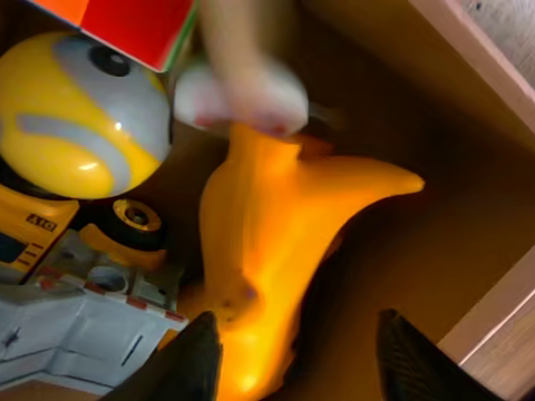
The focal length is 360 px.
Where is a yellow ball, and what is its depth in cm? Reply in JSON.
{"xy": [76, 107], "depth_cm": 10.8}
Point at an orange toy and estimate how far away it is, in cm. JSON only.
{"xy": [282, 201], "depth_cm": 13.1}
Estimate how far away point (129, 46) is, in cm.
10.9
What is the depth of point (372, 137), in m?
0.19
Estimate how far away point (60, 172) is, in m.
0.12
